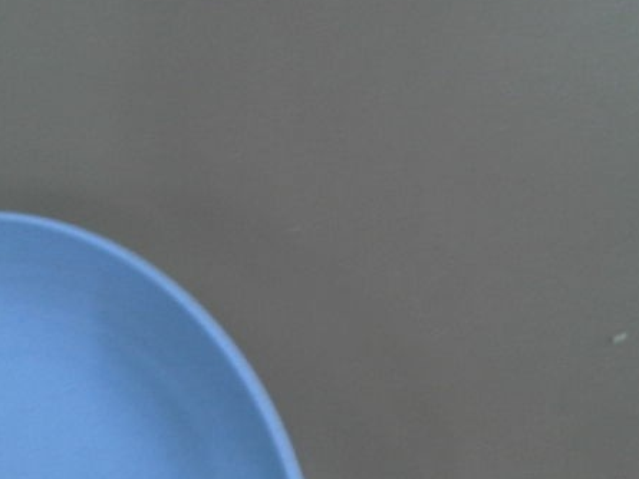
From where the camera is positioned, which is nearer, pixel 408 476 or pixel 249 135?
pixel 408 476

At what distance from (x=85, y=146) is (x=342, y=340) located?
0.391ft

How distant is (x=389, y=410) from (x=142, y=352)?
0.085 m

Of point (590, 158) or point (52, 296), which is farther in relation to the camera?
point (52, 296)

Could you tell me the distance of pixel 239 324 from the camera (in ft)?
0.738

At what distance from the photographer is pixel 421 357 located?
0.211 m

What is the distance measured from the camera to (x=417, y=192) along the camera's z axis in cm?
21.9

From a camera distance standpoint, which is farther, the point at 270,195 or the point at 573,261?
the point at 270,195

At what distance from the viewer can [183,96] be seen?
0.241m

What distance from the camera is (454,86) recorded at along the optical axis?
0.221 meters

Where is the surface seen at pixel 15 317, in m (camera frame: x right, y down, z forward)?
(-0.109, 0.028, 0.237)

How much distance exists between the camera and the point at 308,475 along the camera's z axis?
213 mm

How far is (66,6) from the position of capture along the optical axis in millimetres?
256

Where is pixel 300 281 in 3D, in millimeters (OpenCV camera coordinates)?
(-6, 14, 223)

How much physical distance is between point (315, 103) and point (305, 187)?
0.029 metres

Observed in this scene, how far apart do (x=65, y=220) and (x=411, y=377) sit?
137mm

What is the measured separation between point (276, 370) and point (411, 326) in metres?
0.047

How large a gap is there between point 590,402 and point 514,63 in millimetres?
109

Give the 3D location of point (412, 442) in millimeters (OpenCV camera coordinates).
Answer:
(30, 65, 208)

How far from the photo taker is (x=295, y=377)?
218 millimetres

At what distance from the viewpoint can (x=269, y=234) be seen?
22.7 centimetres
